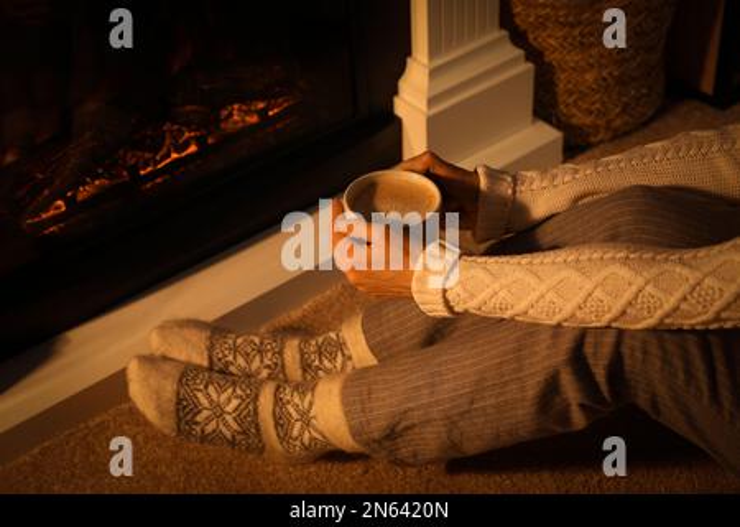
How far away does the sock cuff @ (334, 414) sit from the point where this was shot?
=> about 51.8 inches
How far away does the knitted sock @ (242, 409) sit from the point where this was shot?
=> about 54.5 inches
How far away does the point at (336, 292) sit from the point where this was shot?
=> about 64.6 inches
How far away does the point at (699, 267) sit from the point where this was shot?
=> about 45.4 inches
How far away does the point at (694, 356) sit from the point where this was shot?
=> about 46.6 inches
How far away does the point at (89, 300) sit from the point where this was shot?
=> about 59.1 inches
